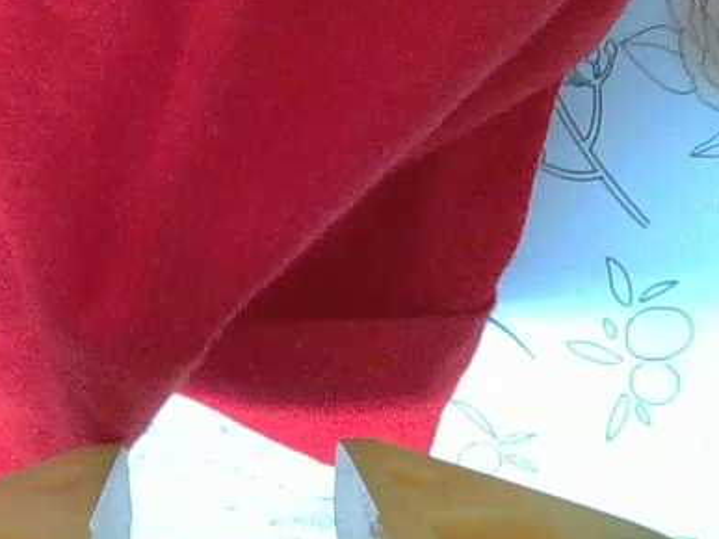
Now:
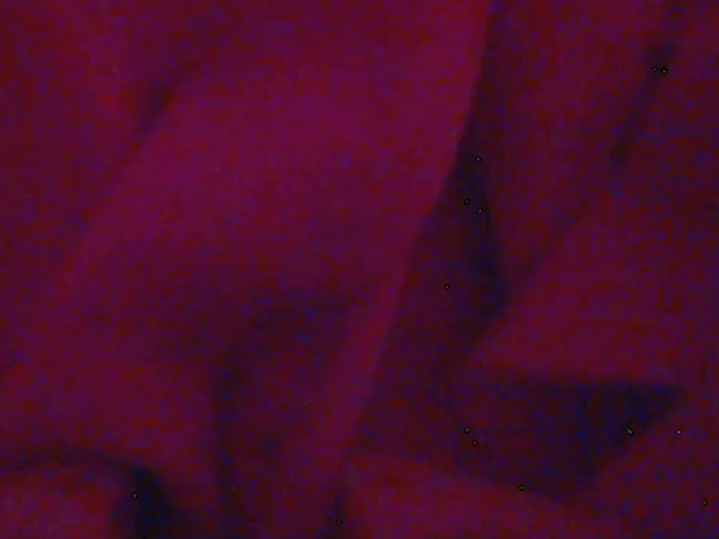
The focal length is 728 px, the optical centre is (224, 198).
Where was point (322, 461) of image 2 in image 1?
on the gripper
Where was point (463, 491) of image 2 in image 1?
on the gripper
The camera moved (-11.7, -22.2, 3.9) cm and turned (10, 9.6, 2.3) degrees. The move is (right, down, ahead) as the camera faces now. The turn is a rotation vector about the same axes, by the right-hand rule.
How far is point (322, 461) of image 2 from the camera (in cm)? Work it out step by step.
Same point in image 1: it moves with the camera, so can't triangulate
Depth ≈ 8.3 cm
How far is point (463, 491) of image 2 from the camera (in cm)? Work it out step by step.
Same point in image 1: it moves with the camera, so can't triangulate
Depth ≈ 7.4 cm
